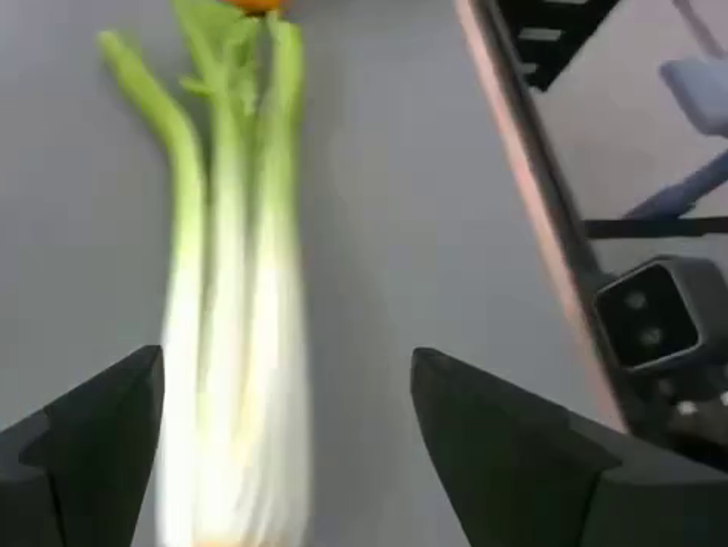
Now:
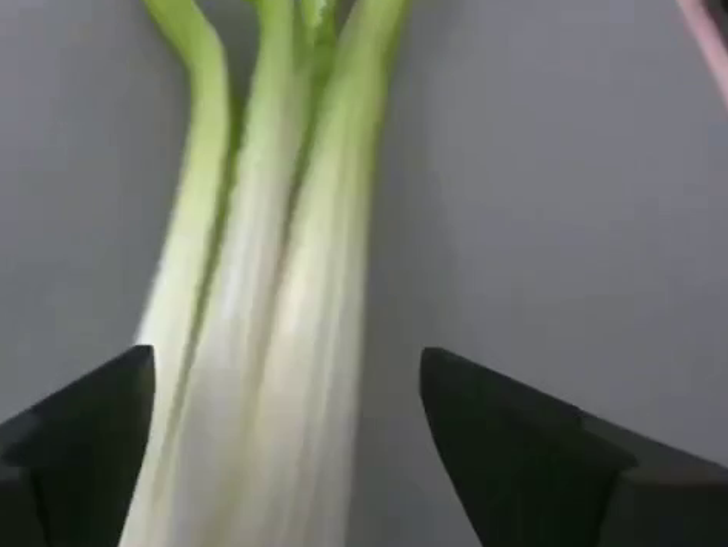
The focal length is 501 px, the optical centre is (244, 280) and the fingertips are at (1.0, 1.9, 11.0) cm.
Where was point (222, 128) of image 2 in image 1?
[198, 185]
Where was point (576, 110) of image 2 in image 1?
[416, 164]
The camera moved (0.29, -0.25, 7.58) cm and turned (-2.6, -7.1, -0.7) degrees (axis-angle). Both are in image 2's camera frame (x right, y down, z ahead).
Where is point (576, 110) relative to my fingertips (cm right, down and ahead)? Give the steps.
Match in image 1: (416, 164)
Lens distortion: small
Corrected for the turn = (416, 164) rotated by (2.6, 7.1, 0.7) degrees = (493, 136)
Parallax in x = 493 - 576 = -83 px
Pixels from centre = 493 - 244 = 249 px
Depth = (focal length * move right - pixels from centre * move ahead) / parallax = (501 * 0.29 - 249 * 7.58) / (-83) = (145.29 - 1887.42) / (-83) = -1742.13 / (-83) = 21.0 cm
Right of the camera: about 14.1 cm
Down from the camera: about -7.2 cm
From the fingertips = (right, down, depth) - fingertips = (14.1, -7.2, 21.0) - (1.0, 1.9, 11.0) = (13.1, -9.1, 10.0) cm
Would closing now pinch that exact spot? no
